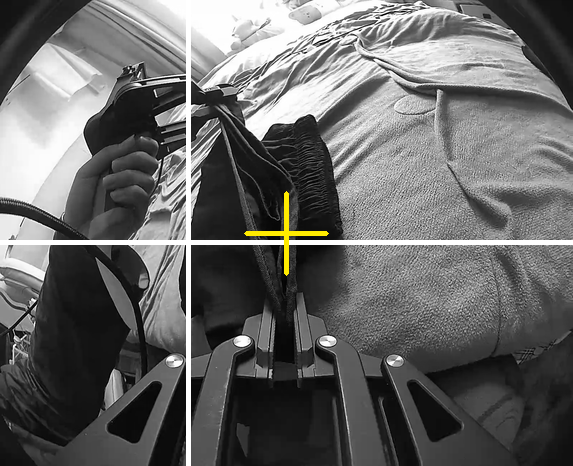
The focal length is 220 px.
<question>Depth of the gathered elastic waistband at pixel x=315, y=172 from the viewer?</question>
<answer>The depth is 18.4 cm.</answer>
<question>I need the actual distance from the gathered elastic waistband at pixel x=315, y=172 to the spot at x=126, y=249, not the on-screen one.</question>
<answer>That's roughly 16.6 cm.</answer>
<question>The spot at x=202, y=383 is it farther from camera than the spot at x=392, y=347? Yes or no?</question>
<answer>no</answer>
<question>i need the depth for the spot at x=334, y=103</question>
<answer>About 28.7 cm from the camera.</answer>
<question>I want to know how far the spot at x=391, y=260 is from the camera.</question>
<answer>It's roughly 15.5 cm from the lens.</answer>
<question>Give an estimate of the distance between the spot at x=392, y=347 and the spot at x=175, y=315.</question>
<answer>I'd say 26.1 cm.</answer>
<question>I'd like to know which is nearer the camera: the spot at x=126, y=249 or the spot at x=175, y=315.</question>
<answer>The spot at x=126, y=249 sits closer.</answer>
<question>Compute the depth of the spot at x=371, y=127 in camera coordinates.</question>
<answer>Looks like 23.3 cm.</answer>
